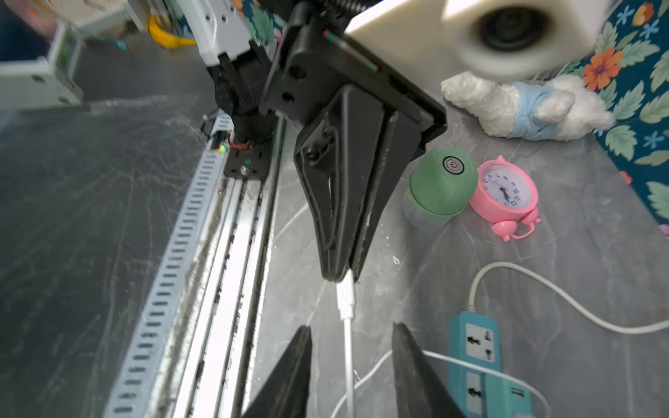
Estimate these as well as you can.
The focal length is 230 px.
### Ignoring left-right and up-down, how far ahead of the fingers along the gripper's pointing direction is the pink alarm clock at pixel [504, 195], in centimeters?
31.0 cm

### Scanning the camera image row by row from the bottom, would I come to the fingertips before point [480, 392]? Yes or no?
no

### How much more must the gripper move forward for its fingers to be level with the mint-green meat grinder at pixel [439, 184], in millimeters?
225 mm

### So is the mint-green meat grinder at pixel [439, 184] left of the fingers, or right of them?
right

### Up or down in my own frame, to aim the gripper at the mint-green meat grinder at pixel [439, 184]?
down

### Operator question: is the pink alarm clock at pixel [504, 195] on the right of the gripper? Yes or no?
yes

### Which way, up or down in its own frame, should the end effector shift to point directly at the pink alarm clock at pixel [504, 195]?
down

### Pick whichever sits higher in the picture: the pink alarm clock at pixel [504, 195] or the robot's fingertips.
the pink alarm clock at pixel [504, 195]

